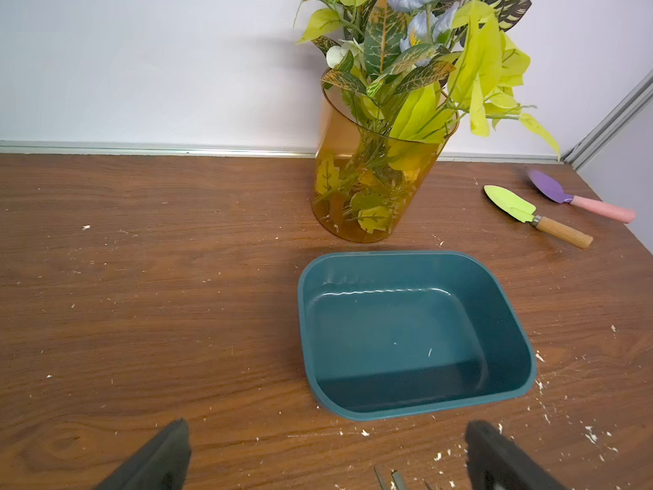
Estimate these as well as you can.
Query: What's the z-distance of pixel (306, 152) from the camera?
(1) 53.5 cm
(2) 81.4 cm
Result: 1
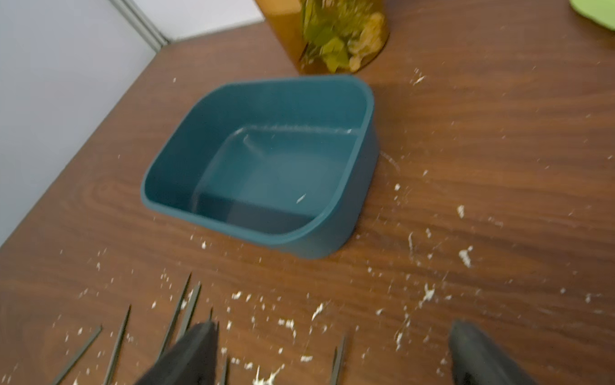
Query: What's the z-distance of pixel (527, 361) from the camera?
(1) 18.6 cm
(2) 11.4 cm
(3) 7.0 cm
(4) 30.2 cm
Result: 1
